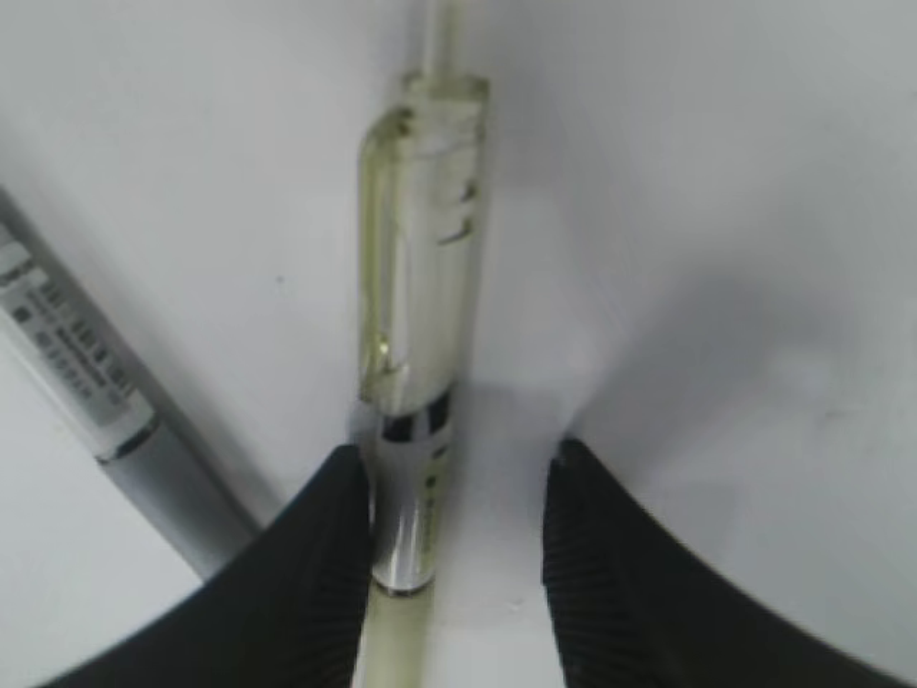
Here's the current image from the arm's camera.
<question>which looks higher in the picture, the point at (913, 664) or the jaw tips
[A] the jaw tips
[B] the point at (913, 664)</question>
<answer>[A]</answer>
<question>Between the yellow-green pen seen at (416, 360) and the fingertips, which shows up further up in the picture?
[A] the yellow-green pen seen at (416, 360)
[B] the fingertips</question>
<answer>[A]</answer>
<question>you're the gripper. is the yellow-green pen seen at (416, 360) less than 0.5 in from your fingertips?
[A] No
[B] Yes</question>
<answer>[A]</answer>
